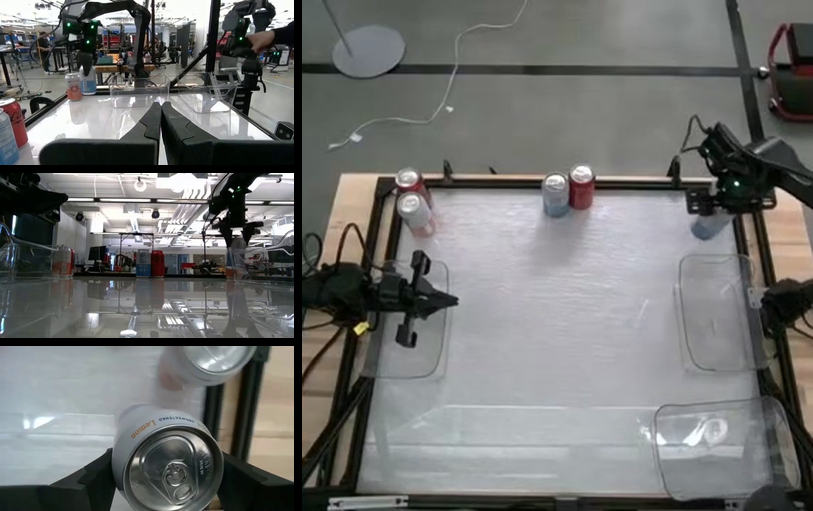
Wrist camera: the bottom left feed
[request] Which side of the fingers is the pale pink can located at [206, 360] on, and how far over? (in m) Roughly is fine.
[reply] right 0.04
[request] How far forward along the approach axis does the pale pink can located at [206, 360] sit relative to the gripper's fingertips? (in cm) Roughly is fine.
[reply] 4
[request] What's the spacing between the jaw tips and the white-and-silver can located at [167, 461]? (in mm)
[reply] 34
